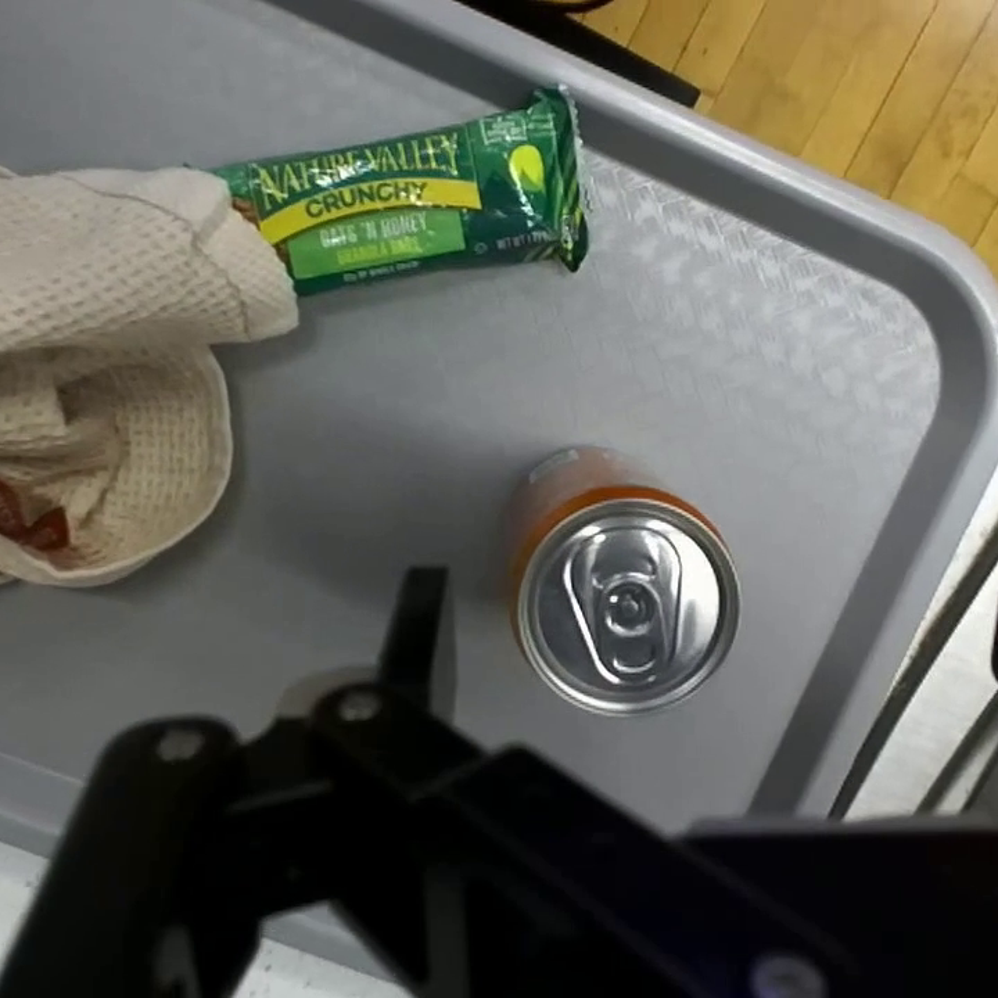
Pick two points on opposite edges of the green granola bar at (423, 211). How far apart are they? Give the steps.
Actual size ≈ 9.4 cm
Edges: (276, 247), (577, 175)
Size in pixels = √((577 − 276)² + (247 − 175)²) = 309 px
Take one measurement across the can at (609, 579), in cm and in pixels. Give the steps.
Actual size ≈ 5.4 cm
Edges: (510, 584), (734, 574)
Size in pixels = √((734 − 510)² + (584 − 574)²) = 224 px
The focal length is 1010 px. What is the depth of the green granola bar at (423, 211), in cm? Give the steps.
Depth = focal length × actual size / size in pixels = 1010 × 9.4 / 309 = 30.7 cm
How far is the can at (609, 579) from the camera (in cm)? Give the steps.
Depth = focal length × actual size / size in pixels = 1010 × 5.4 / 224 = 24.3 cm
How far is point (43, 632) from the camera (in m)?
0.342
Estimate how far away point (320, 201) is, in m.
0.300
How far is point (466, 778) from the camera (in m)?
0.094
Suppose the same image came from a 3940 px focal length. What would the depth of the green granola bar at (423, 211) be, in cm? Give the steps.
Depth = focal length × actual size / size in pixels = 3940 × 9.4 / 309 = 119.9 cm
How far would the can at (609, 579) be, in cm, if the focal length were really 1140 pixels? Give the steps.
Depth = focal length × actual size / size in pixels = 1140 × 5.4 / 224 = 27.5 cm
